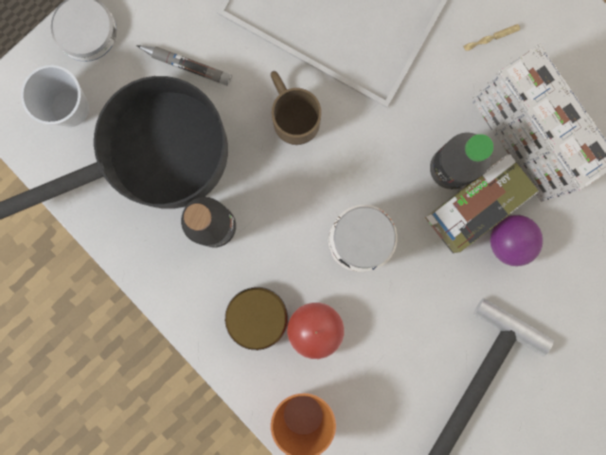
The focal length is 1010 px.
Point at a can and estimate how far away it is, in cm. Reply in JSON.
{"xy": [83, 29], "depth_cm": 137.1}
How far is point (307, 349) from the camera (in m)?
1.324
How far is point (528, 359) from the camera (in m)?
1.386
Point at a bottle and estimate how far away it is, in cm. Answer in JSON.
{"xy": [208, 223], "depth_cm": 116.8}
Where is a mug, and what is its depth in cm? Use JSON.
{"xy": [294, 113], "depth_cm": 139.7}
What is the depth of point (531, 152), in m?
1.286
